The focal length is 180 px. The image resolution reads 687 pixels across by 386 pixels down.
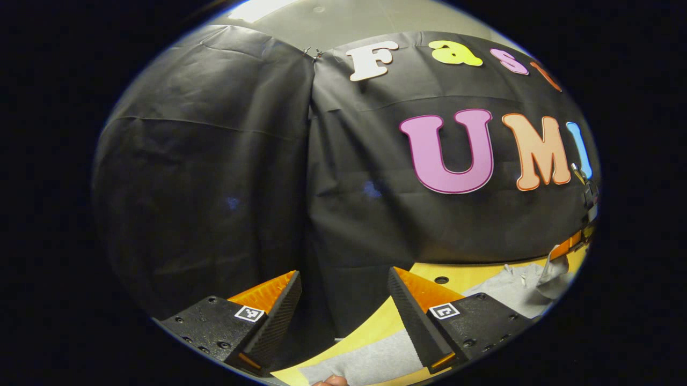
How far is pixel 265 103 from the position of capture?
427 mm

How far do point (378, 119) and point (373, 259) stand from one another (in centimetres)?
61.0

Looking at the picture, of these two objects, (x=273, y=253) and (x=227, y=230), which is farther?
(x=273, y=253)

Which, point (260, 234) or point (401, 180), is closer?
point (260, 234)

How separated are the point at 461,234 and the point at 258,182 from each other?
2.222ft

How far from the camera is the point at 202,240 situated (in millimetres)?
269

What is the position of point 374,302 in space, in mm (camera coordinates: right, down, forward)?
(139, 535, 615)

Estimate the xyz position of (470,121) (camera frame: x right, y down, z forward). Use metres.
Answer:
(0.403, -0.267, 0.382)

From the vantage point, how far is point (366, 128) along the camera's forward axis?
59.4 centimetres

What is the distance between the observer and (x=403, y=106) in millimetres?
517

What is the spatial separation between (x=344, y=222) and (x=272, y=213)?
0.927 feet

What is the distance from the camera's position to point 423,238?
566mm

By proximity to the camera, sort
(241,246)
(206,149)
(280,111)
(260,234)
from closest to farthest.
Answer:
1. (206,149)
2. (241,246)
3. (260,234)
4. (280,111)

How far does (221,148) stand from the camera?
1.057 feet

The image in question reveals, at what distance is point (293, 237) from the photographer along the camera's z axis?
1.804 ft

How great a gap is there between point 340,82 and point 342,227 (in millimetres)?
722

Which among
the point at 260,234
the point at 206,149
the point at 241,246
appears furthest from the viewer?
the point at 260,234

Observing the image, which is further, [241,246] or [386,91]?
[386,91]

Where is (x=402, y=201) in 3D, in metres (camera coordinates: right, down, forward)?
(0.208, 0.020, 0.577)

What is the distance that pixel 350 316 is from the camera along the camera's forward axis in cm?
65.7

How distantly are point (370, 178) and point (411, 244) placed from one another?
0.330m

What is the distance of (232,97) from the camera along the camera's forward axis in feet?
1.051

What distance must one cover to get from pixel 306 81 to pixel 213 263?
85.1 cm
